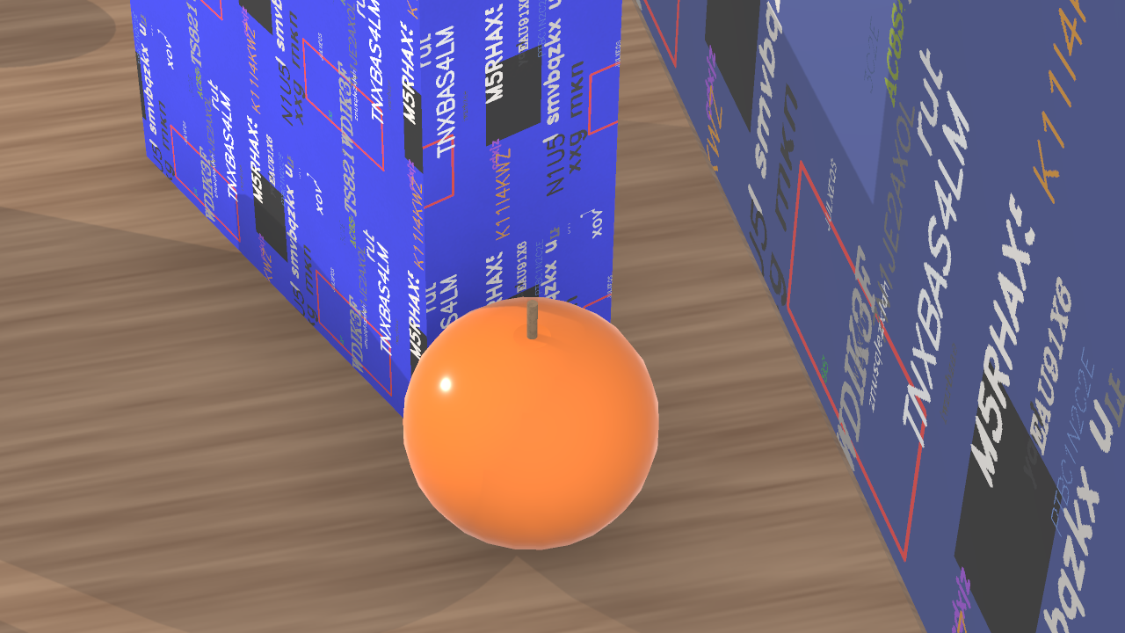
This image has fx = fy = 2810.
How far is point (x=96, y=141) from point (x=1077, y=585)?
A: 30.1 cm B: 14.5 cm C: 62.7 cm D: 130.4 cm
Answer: A
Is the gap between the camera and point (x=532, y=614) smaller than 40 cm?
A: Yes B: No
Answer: B
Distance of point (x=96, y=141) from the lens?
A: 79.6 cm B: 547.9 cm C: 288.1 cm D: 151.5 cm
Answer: A
